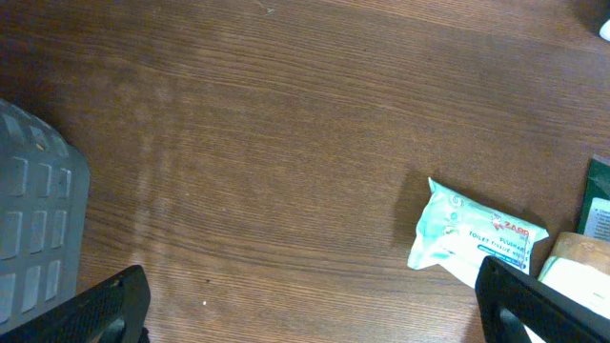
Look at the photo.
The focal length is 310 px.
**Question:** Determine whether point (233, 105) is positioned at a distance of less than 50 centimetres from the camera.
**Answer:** yep

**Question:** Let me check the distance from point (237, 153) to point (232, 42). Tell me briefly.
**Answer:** Around 11.4 centimetres.

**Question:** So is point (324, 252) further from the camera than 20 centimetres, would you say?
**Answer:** yep

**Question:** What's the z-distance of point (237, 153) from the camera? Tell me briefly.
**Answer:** Approximately 29.6 centimetres.

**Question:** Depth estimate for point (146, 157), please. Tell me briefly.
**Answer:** 29.1 centimetres or so.

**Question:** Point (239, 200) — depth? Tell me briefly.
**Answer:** Roughly 29.1 centimetres from the viewpoint.

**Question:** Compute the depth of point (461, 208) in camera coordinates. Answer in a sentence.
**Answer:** It's about 27.1 centimetres away.

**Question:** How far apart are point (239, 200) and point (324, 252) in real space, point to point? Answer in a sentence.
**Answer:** The distance is about 9.3 centimetres.

